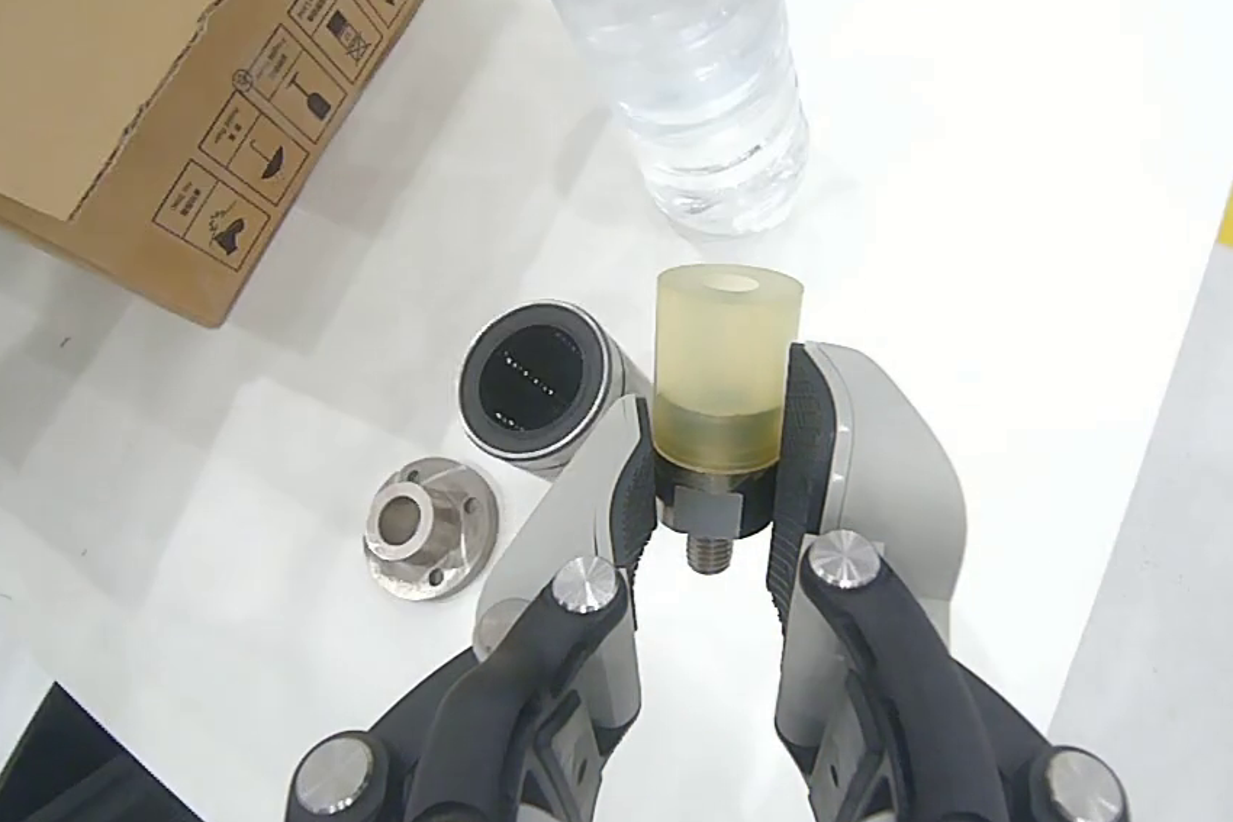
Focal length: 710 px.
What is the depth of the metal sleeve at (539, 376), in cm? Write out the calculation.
Real span ≈ 5.0 cm
Edge pixels: (482, 450), (587, 315)
Span in the image = sqrt((587 - 482)^2 + (450 - 315)^2) = 171 px
Distance from the camera = focal length * real span / span in the image = 710 * 5.0 / 171 = 20.8 cm
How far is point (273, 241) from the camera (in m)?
0.35
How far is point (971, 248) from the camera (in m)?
0.27
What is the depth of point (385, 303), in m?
0.32
